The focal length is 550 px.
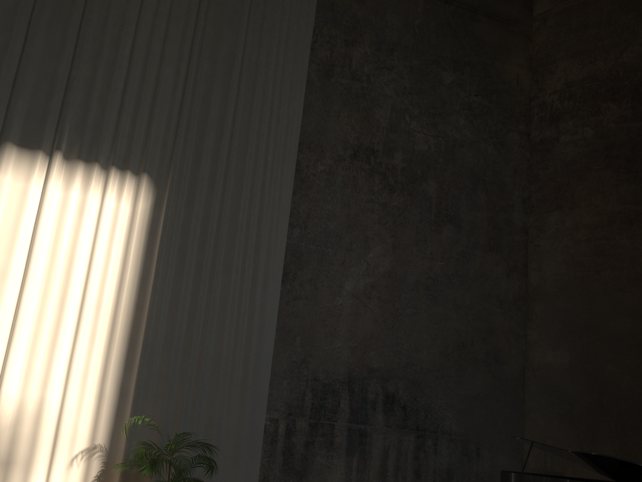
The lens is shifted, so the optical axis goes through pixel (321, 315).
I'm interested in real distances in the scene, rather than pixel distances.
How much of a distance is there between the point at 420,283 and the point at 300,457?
3058 mm

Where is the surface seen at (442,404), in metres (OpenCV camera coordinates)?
(1.74, 1.27, 7.87)

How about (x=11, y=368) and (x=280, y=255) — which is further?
(x=280, y=255)

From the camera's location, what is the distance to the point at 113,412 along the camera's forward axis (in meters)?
6.43

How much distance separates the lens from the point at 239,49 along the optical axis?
303 inches

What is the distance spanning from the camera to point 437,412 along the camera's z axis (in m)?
7.83

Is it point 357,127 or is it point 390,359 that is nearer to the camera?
point 390,359

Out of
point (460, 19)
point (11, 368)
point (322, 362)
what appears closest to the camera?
point (11, 368)

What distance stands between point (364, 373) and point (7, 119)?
5.47 meters

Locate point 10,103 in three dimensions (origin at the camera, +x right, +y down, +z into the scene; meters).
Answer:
(-3.75, -2.55, 6.65)

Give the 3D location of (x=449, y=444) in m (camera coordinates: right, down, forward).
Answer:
(1.82, 1.82, 7.79)

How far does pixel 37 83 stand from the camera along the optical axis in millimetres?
6826

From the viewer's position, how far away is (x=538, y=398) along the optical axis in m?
8.14

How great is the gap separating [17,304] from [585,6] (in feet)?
32.1

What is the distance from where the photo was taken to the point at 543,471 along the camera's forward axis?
5.57m

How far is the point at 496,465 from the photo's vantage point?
26.1ft

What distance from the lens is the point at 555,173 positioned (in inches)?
346

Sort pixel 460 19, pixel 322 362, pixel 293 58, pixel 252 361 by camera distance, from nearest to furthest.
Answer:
pixel 252 361 < pixel 322 362 < pixel 293 58 < pixel 460 19

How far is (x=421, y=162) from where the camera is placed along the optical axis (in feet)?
27.9

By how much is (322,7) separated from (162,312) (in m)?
5.37

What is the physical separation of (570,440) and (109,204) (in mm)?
6932

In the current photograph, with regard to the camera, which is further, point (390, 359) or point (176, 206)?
point (390, 359)

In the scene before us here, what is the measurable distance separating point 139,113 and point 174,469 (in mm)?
4494
